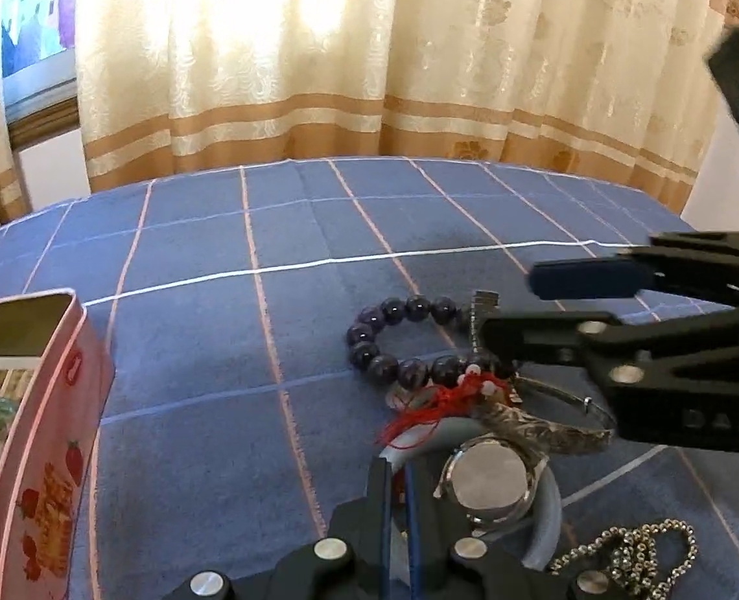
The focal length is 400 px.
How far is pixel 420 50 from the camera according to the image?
662 mm

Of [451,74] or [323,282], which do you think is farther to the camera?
[451,74]

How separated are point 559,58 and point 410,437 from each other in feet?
3.365

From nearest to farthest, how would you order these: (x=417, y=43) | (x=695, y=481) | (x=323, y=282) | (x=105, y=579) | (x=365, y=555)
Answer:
1. (x=365, y=555)
2. (x=105, y=579)
3. (x=695, y=481)
4. (x=323, y=282)
5. (x=417, y=43)

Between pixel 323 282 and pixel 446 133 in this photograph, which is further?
pixel 446 133

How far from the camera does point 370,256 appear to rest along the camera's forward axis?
26.3cm

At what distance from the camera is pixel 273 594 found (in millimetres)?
55

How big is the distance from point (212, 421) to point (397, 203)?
0.241 metres

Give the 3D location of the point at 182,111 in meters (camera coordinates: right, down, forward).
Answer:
(-0.301, -0.317, 0.546)

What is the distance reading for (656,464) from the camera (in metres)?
0.146

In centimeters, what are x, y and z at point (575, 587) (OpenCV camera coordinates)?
(3.7, 5.0, 5.1)

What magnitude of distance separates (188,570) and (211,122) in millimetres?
676

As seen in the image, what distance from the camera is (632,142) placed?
3.138 feet

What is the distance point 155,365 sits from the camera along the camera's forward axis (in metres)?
0.174

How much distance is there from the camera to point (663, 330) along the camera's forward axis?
3.53 inches

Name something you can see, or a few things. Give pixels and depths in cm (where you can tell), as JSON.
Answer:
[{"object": "watch", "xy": [490, 482], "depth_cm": 12.5}, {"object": "blue checked tabletop", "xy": [260, 232], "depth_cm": 27.8}, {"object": "red cord charm", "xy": [441, 407]}]

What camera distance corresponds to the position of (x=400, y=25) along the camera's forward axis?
2.059 ft
